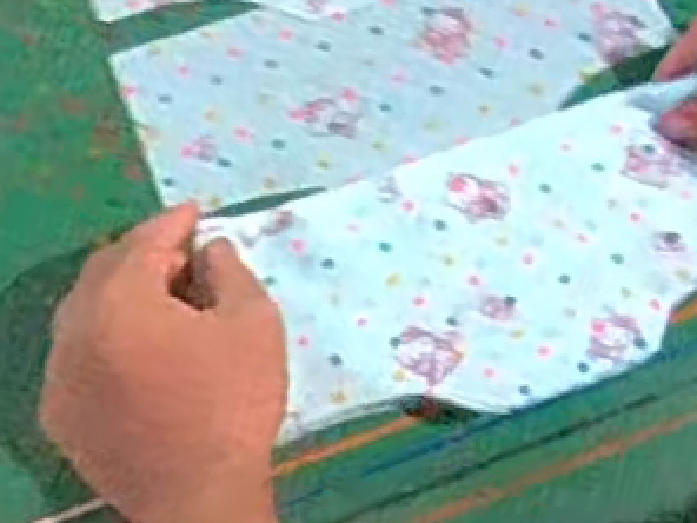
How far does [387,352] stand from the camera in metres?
0.649

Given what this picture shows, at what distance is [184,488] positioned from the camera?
1.837 ft

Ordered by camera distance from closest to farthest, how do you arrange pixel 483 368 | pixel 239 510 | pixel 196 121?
pixel 239 510 → pixel 483 368 → pixel 196 121

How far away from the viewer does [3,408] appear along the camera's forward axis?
2.141 feet

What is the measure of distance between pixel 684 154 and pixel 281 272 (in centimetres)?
21.3

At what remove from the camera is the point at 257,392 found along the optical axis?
1.927 feet

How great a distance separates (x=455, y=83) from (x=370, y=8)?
6.5 centimetres

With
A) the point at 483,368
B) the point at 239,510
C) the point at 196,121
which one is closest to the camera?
the point at 239,510

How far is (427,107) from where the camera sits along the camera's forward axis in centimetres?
72.5

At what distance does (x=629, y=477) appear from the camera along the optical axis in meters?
0.647

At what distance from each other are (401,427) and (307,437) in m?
0.044

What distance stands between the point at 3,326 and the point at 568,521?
28.1 centimetres

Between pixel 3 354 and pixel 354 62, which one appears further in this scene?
pixel 354 62

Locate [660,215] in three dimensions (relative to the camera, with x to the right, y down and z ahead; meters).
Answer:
(0.154, -0.023, 0.686)

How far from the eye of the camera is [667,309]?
660 mm

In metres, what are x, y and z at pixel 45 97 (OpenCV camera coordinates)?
(-0.155, -0.084, 0.721)

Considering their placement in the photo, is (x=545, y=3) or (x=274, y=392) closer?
(x=274, y=392)

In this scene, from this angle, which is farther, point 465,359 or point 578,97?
point 578,97

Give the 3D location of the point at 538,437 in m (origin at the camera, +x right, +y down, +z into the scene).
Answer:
(0.088, 0.081, 0.646)

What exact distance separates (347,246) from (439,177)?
0.197ft

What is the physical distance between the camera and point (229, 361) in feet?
1.935

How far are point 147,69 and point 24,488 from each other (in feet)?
0.749

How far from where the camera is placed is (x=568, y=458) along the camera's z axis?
2.121ft
